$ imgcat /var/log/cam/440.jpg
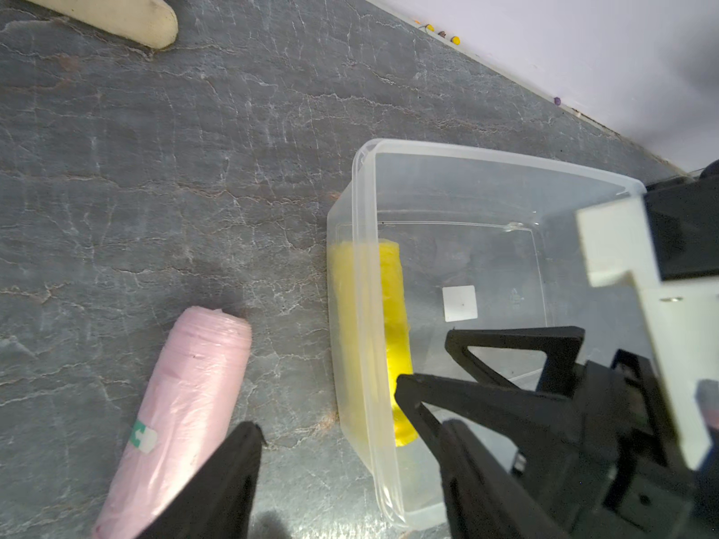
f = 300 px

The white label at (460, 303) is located 23 centimeters from the end effector's fingertips.
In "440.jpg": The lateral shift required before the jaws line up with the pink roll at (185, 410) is 8 centimeters left.
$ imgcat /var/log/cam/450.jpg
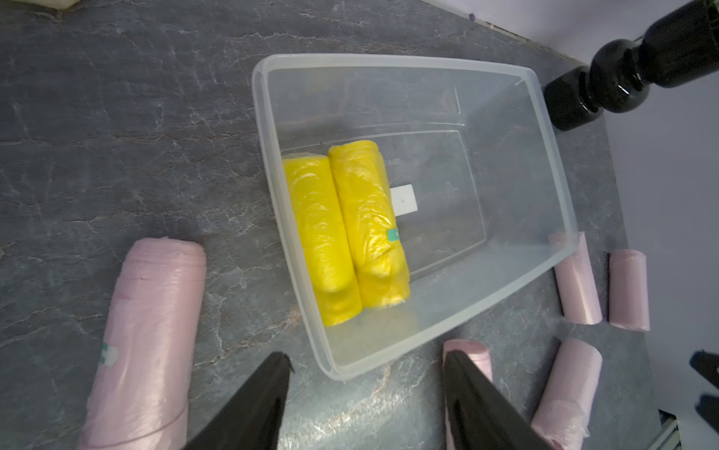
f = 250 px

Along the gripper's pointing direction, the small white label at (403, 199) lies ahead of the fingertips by 21 centimeters.
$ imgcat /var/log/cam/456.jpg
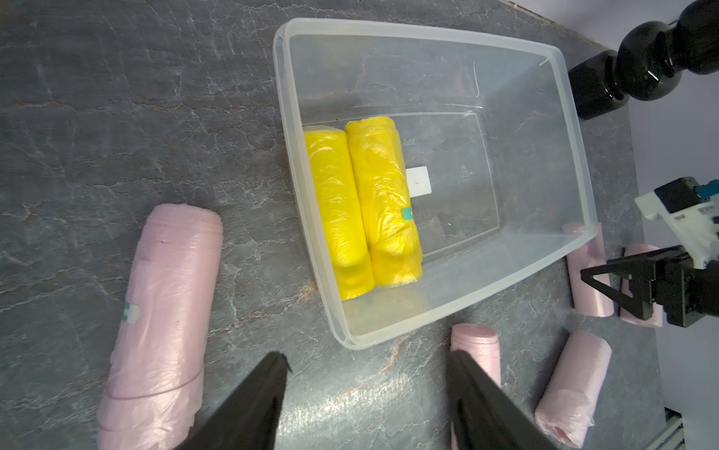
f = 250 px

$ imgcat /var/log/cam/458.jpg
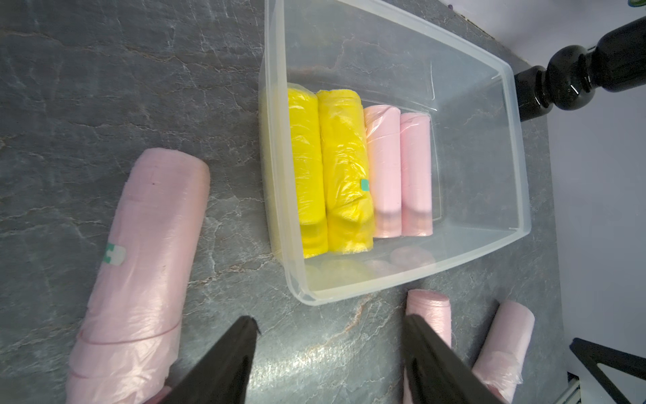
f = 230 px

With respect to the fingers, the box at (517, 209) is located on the right.
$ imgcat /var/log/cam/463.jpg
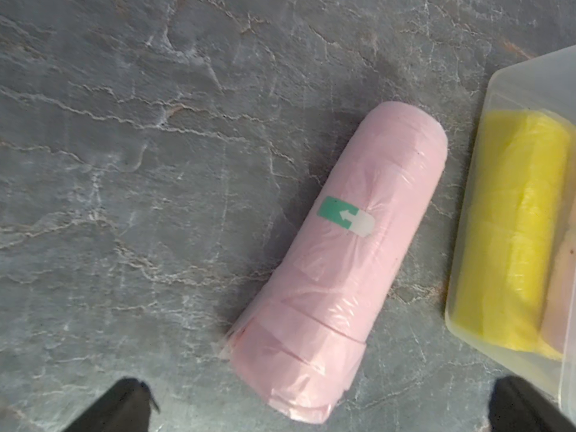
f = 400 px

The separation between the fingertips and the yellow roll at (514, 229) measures 18 centimeters.
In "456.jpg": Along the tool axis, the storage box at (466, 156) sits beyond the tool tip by 27 centimeters.
